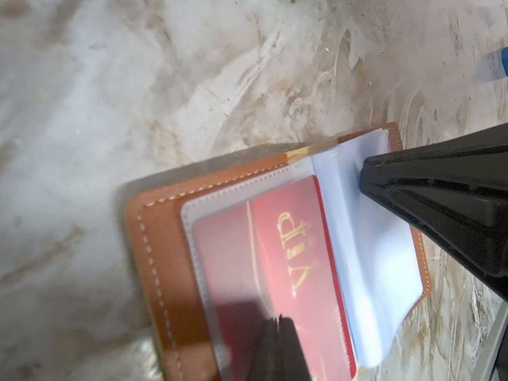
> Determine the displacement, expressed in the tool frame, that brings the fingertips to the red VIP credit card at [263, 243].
0.2 inches left, then 0.9 inches up, then 0.6 inches forward
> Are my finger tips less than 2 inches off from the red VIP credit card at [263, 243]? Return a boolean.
true
